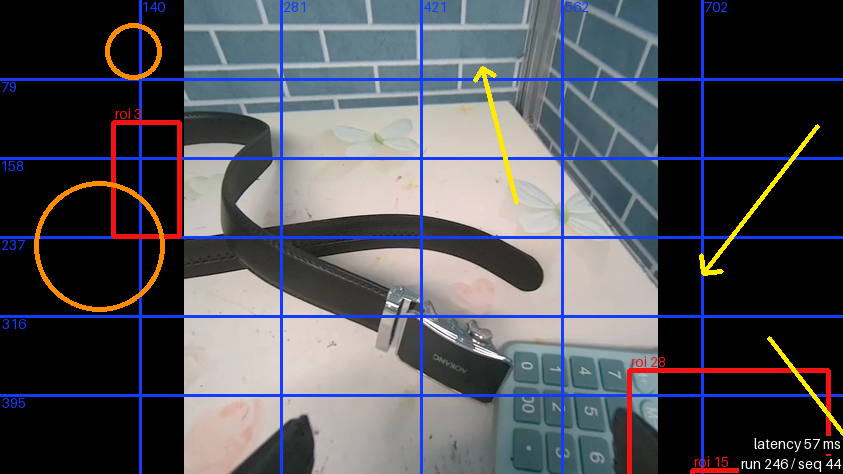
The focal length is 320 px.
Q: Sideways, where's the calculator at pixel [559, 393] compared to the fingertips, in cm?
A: 6.5 centimeters right
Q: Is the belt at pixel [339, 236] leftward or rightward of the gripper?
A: left
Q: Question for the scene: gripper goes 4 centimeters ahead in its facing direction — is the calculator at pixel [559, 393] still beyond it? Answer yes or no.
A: yes
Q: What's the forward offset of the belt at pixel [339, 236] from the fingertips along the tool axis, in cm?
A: 17.8 centimeters
